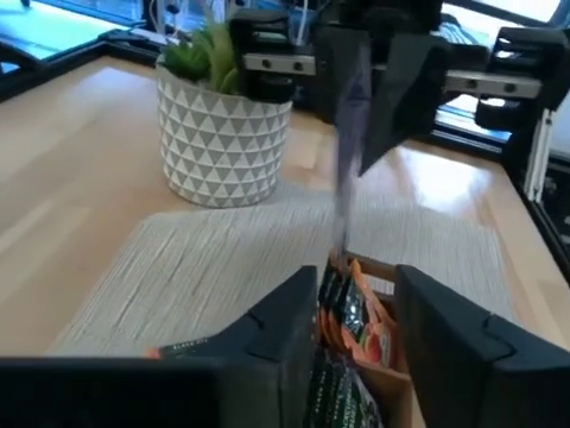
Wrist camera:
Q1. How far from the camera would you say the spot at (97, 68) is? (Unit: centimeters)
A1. Around 63.5 centimeters.

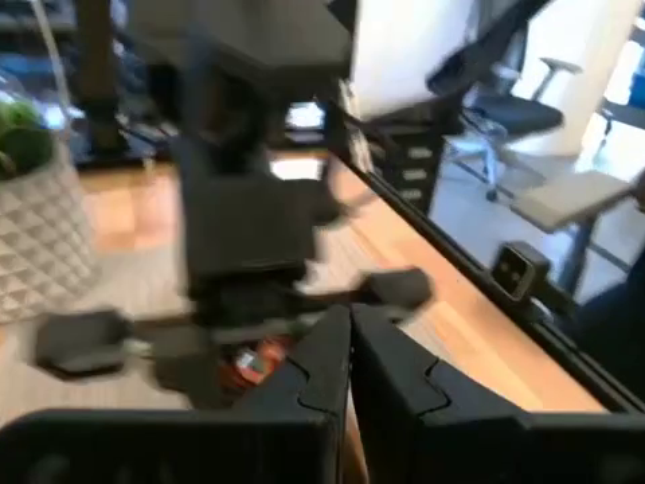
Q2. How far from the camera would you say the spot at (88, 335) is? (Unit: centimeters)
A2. Around 17.6 centimeters.

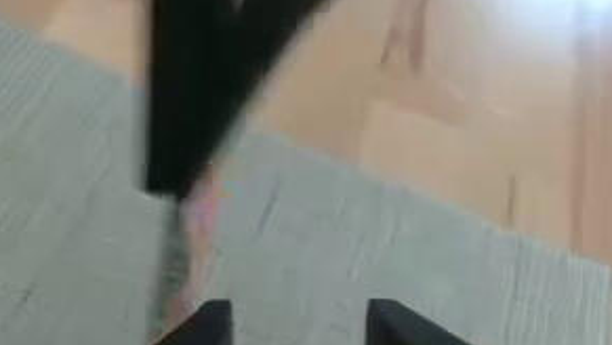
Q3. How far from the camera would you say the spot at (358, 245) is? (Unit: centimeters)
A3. Around 26.3 centimeters.

